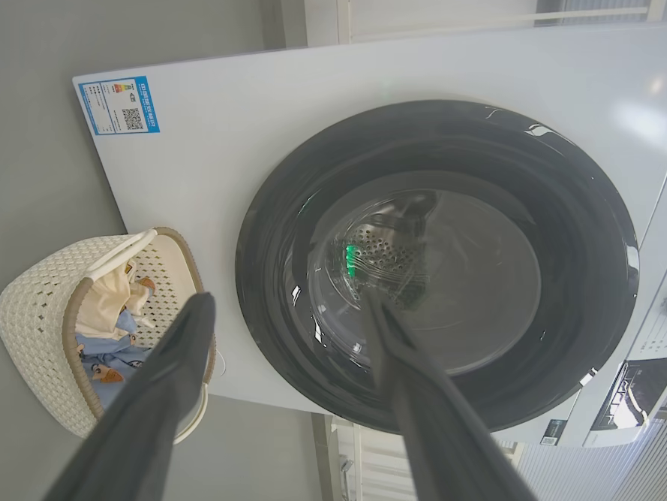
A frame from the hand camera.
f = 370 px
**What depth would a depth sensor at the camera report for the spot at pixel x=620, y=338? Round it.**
17 inches

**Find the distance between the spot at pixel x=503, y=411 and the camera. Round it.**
21 inches

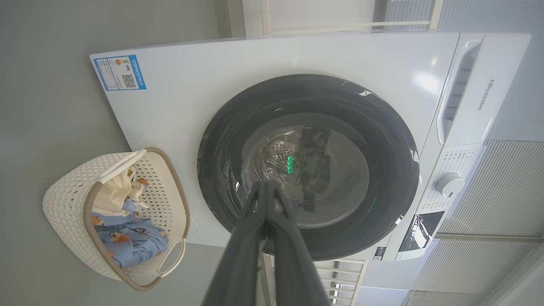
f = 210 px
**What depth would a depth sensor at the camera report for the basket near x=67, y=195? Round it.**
13 inches

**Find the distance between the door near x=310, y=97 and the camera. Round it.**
14 inches

